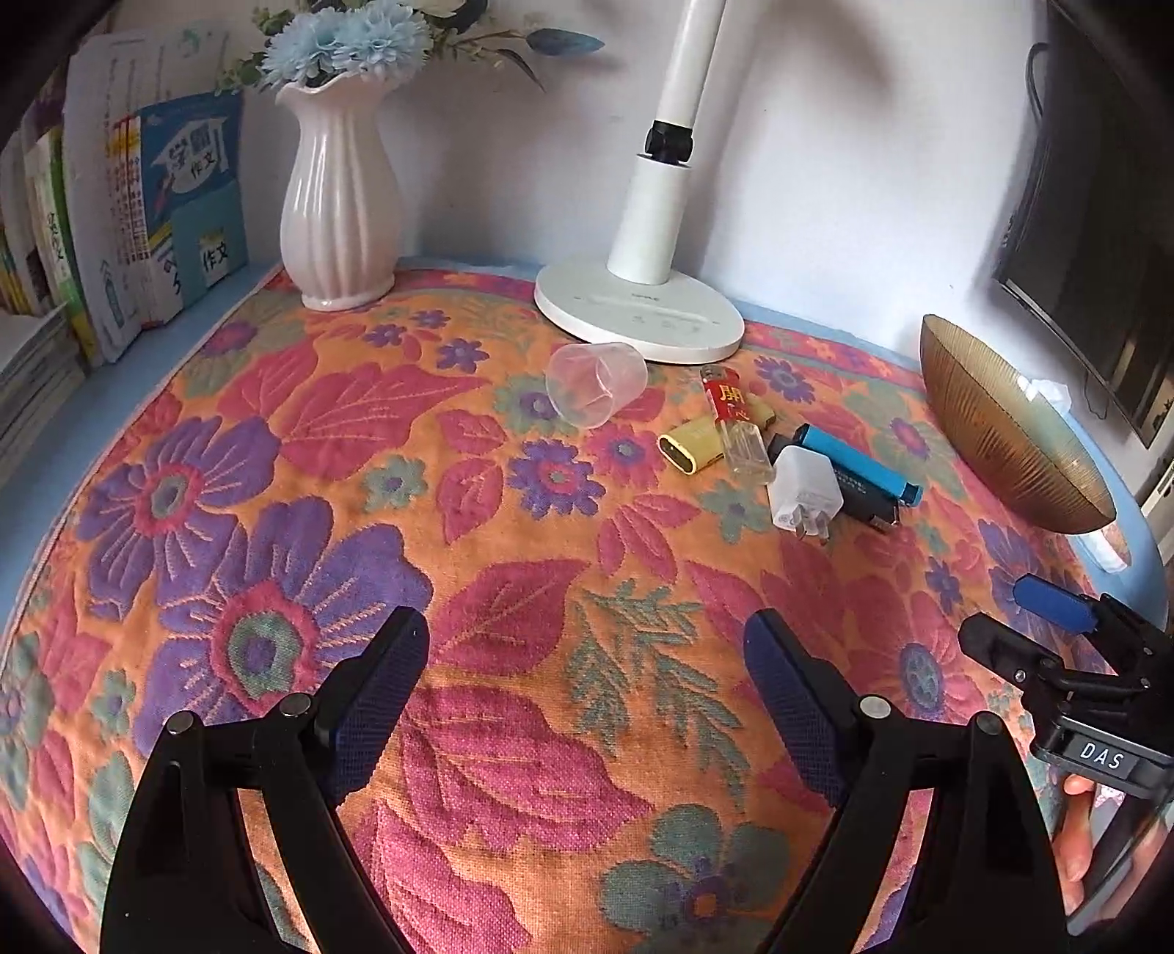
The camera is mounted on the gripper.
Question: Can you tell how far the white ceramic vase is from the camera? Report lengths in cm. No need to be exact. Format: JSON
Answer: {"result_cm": 22}

